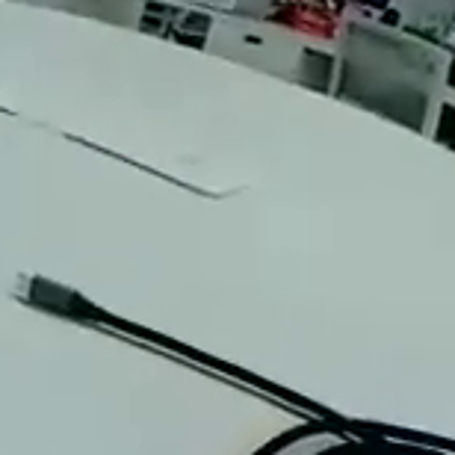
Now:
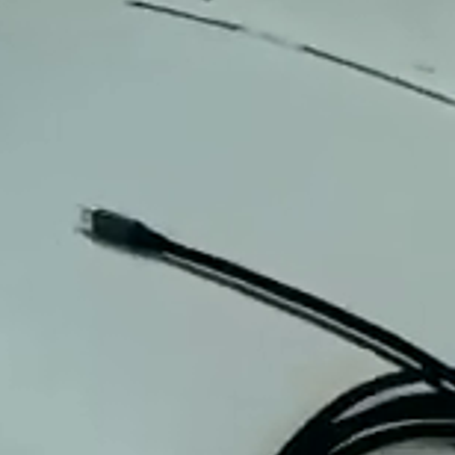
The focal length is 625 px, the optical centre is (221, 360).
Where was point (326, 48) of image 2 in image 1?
[91, 138]
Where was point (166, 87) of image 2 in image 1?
out of view
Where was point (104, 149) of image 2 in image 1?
out of view
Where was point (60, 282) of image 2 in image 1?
out of view
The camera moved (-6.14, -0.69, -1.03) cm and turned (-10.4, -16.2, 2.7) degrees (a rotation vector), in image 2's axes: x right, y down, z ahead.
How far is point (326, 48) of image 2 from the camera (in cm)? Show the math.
Match in image 1: (91, 138)
Lens distortion: too large to triangulate
Depth: about 40.7 cm
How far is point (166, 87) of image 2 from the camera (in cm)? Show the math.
Match in image 1: out of view, so can't triangulate
Depth: about 34.0 cm
